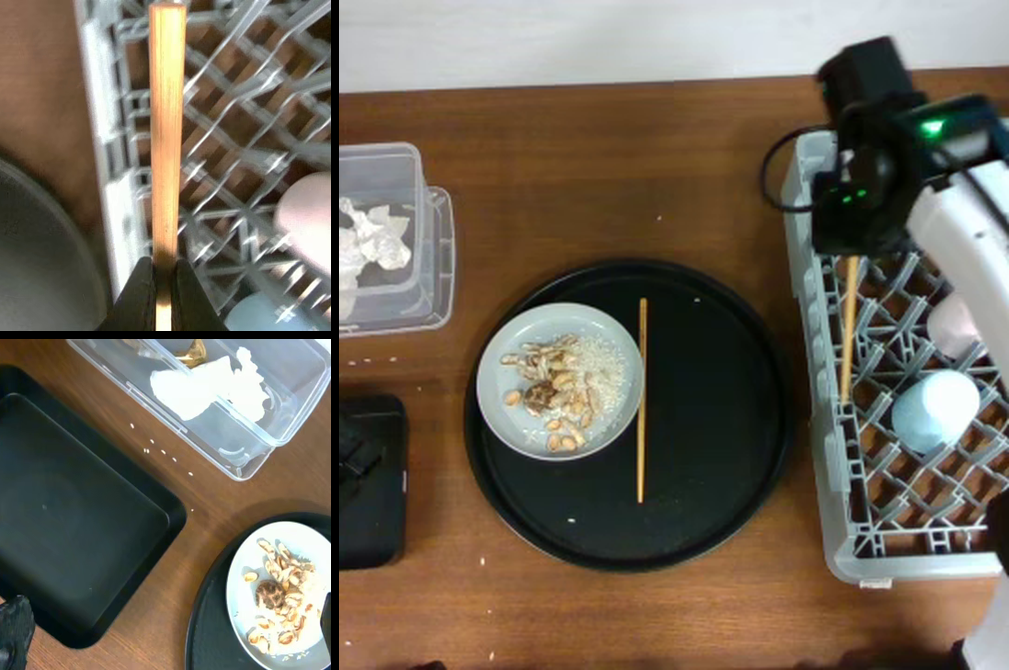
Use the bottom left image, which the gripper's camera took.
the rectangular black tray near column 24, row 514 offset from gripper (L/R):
left by 17.0 centimeters
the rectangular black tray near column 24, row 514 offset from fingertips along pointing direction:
21.7 centimeters
